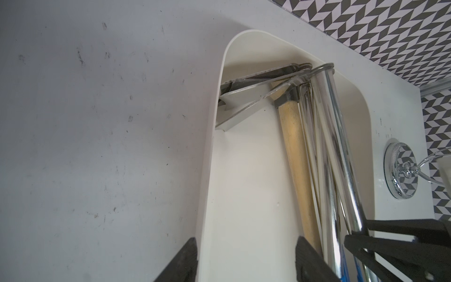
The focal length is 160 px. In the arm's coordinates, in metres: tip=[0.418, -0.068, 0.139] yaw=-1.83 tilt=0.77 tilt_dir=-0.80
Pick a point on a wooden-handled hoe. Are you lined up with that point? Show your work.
Wooden-handled hoe: pixel (296, 156)
Spot straight below the gripper: (190, 203)
Gap right in the picture ≈ 0.160 m
Gap up in the picture ≈ 0.062 m
Picture right, in the arm's axes = (cos(yaw), sin(yaw)) = (cos(-1.83), sin(-1.83)) = (-0.256, -0.967)
Picture up, in the arm's axes = (-sin(yaw), cos(yaw)) = (0.967, -0.256)
Move = gap right × picture right + gap up × picture up = 0.160 × (-0.256, -0.967) + 0.062 × (0.967, -0.256) = (0.019, -0.171) m
Target = tip + move = (0.418, -0.068) + (0.019, -0.171) = (0.437, -0.239) m
Length of the move = √(0.019² + (-0.171)²) = 0.172 m
Lined up (within 0.02 m)? 0.172 ≥ 0.02, so no
